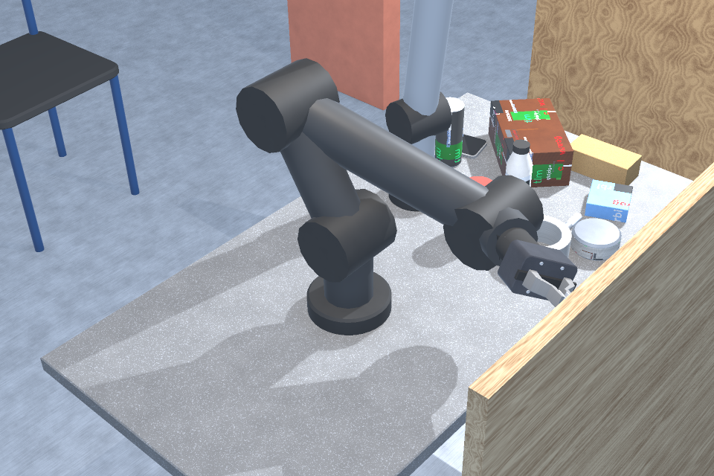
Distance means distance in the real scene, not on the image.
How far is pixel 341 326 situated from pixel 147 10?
10.379ft

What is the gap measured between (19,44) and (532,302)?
6.884ft

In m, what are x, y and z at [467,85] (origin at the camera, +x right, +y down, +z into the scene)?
(0.424, -0.586, 3.745)

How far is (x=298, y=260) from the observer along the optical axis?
5.601 ft

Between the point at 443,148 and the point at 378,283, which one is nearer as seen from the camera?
the point at 378,283

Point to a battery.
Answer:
[573,220]

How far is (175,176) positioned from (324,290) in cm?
182.0

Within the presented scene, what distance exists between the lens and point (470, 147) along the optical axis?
6.482ft

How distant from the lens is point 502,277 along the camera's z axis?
52.83 inches

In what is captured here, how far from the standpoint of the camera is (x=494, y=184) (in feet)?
4.844

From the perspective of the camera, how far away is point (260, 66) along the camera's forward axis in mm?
3895

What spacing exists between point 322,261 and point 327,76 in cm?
27.9

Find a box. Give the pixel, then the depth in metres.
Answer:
(537, 131), 1.886 metres

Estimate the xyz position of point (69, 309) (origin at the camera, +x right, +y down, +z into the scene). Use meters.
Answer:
(-0.810, 0.200, 2.751)

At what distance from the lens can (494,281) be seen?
5.425 ft

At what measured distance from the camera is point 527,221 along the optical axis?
4.621 ft

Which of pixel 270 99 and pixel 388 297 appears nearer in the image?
pixel 270 99

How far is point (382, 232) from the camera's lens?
1.494m
